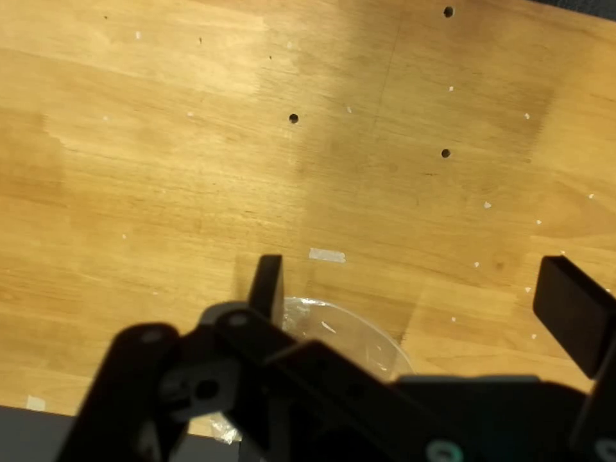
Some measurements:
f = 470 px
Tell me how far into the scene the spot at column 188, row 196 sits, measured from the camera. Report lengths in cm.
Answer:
51.6
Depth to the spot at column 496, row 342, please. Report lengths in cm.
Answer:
57.0
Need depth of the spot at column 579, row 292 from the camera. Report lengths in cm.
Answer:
13.2
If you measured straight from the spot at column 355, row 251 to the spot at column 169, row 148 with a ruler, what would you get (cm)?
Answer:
22.8
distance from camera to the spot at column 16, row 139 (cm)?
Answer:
50.1
